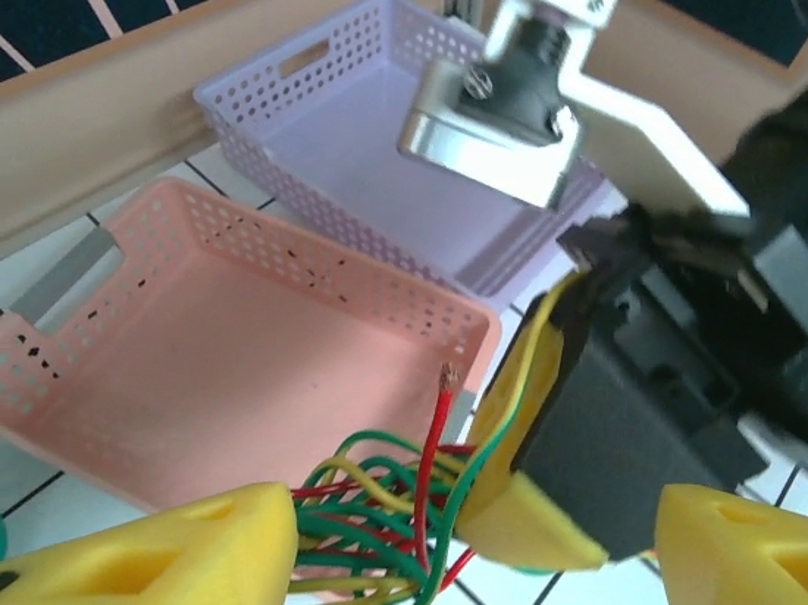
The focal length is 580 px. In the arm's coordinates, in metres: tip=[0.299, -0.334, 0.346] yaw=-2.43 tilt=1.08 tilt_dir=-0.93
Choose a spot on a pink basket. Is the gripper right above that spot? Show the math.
Pink basket: at (243, 341)
Going straight down, the gripper lands at: (439, 581)
Gap right in the image ≈ -0.142 m
Gap up in the image ≈ 0.215 m
Image right, in the arm's axes = (cos(yaw), sin(yaw)) = (cos(-2.43), sin(-2.43)) = (-0.757, -0.653)
Image up, in the arm's axes = (-sin(yaw), cos(yaw)) = (0.653, -0.757)
Move = gap right × image right + gap up × image up = -0.142 × (-0.757, -0.653) + 0.215 × (0.653, -0.757) = (0.248, -0.070) m
New position = tip + move = (0.299, -0.334) + (0.248, -0.070) = (0.547, -0.404) m
Length of the move = √(0.248² + (-0.070)²) = 0.258 m
Lined up (within 0.02 m)? 0.258 ≥ 0.02, so no
